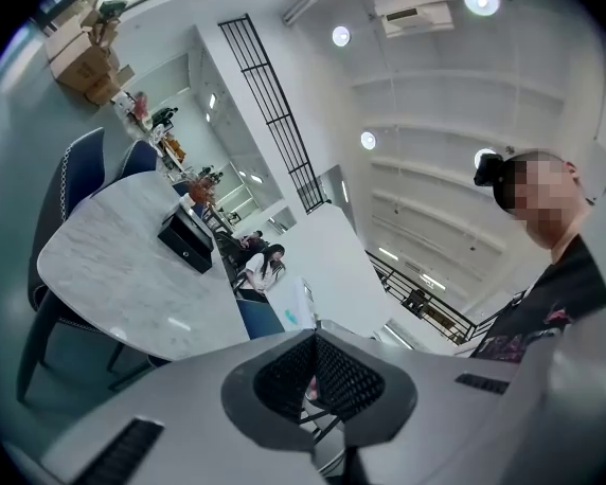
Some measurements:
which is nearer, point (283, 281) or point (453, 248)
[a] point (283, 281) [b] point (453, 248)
[a]
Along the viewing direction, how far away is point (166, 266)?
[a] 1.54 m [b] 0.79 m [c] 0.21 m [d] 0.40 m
[d]
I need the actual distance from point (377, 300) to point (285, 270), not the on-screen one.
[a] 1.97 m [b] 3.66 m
[a]
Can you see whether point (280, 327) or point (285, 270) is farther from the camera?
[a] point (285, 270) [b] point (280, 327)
[a]
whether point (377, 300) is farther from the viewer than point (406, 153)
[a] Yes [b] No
[b]
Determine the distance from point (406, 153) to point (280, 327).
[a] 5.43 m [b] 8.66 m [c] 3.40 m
[a]
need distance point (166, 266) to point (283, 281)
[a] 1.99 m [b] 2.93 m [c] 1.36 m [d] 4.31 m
[b]
